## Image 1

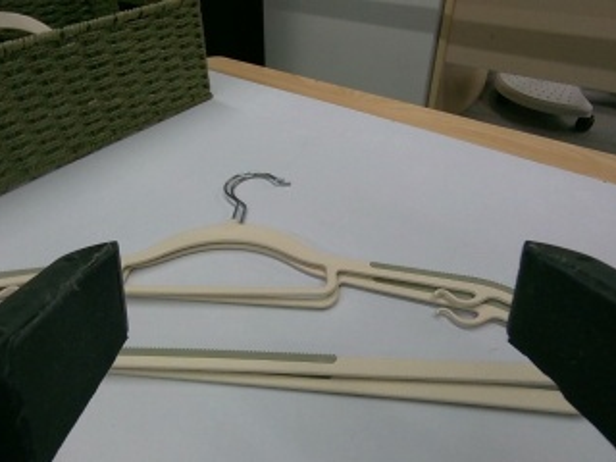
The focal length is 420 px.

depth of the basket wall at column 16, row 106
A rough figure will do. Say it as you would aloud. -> Three hundred forty-nine millimetres.
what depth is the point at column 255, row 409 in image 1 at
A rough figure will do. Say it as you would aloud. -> Two hundred fifteen millimetres.
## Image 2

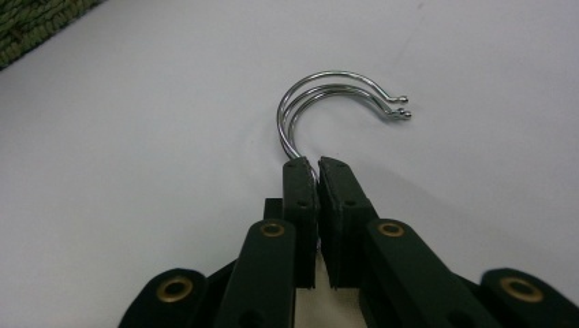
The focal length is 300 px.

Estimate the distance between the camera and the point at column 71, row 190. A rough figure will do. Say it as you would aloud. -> One hundred thirty-five millimetres.
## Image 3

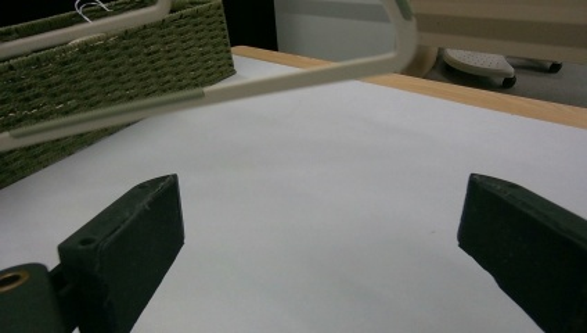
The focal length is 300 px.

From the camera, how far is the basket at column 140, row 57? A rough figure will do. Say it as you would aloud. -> Four hundred nine millimetres.
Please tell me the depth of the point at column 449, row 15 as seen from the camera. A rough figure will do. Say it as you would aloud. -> One thousand two hundred fifty-three millimetres.
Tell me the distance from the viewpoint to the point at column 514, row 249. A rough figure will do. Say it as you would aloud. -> Sixty-nine millimetres.
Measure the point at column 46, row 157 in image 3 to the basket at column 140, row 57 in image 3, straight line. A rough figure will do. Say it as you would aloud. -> One hundred seventy-two millimetres.
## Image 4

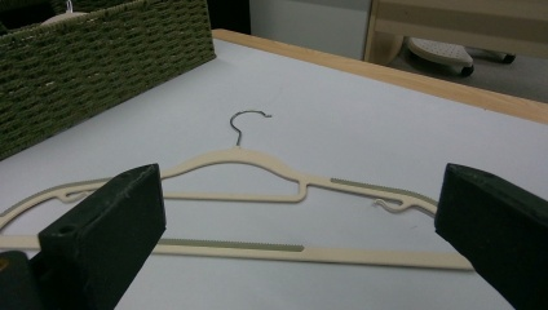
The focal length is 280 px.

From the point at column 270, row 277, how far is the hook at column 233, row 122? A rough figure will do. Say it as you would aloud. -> Two hundred nine millimetres.
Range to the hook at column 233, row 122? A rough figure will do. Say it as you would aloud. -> Three hundred sixty millimetres.
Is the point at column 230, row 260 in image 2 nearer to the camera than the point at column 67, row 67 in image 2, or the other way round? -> The point at column 230, row 260 in image 2.
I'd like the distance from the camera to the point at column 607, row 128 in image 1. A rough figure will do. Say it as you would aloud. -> One thousand six hundred ninety-nine millimetres.
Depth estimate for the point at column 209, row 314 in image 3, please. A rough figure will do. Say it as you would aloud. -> Two hundred four millimetres.
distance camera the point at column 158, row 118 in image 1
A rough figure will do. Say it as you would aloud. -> Four hundred seventy-one millimetres.
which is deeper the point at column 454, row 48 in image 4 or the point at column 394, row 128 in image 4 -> The point at column 454, row 48 in image 4.
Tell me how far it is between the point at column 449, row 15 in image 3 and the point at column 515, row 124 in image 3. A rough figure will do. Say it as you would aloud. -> One thousand one hundred fifty-six millimetres.
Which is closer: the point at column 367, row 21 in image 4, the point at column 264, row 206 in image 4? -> The point at column 264, row 206 in image 4.
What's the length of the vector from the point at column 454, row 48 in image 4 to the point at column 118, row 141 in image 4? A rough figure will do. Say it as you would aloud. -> One thousand nine hundred seventeen millimetres.
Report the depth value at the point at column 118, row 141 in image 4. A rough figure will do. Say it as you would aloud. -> Three hundred forty-two millimetres.
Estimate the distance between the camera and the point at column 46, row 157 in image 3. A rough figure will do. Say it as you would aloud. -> Three hundred sixty-three millimetres.
